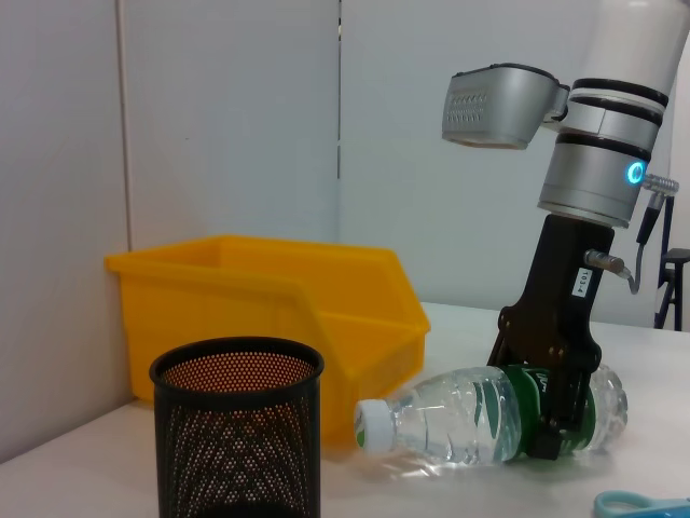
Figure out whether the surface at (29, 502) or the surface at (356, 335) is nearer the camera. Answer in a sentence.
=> The surface at (29, 502) sits closer.
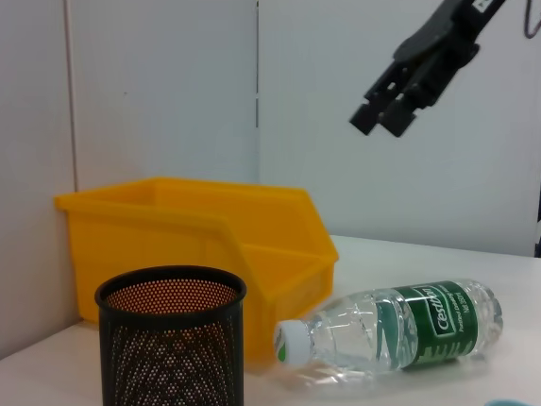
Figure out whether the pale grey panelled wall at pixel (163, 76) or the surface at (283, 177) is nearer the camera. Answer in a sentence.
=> The pale grey panelled wall at pixel (163, 76) sits closer.
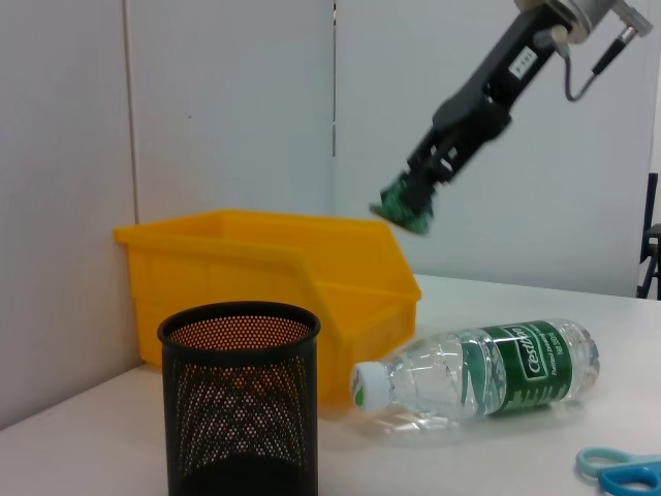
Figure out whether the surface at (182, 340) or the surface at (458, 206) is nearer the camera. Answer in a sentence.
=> The surface at (182, 340) sits closer.
